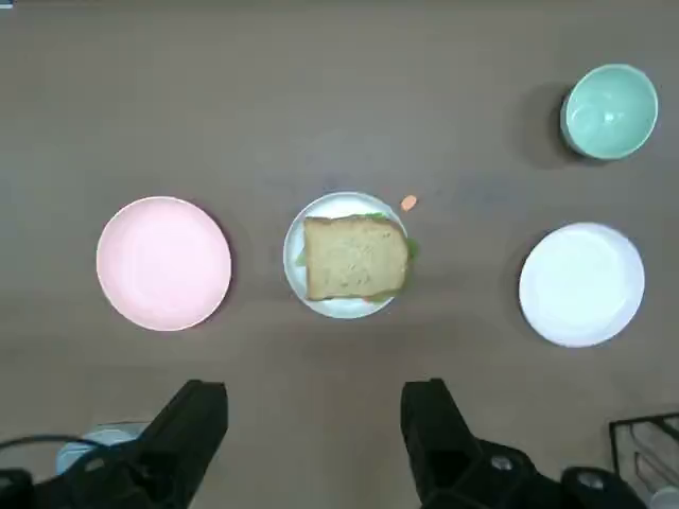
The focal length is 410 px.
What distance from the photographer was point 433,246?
615 mm

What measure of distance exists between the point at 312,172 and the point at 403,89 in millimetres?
178

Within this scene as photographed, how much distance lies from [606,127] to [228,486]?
2.627ft

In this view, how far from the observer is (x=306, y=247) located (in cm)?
57.1

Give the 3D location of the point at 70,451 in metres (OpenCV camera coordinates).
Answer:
(-0.393, 0.278, 0.587)

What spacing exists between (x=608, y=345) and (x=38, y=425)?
2.996 ft

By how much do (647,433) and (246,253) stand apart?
68.8 cm

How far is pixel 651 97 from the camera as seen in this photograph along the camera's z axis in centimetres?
54.5

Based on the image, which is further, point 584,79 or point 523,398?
point 523,398

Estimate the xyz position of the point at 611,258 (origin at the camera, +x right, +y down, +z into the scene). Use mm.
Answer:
(400, -1, 606)

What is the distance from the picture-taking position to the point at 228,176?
0.609 m

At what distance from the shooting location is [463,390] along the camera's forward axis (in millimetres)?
641

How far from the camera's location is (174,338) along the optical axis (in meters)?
0.638

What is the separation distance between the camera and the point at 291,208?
612mm

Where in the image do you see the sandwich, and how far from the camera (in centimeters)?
[357,258], 55.8 centimeters

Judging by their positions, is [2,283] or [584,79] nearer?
[584,79]

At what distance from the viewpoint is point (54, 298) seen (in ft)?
2.078

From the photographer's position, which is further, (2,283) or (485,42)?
(2,283)
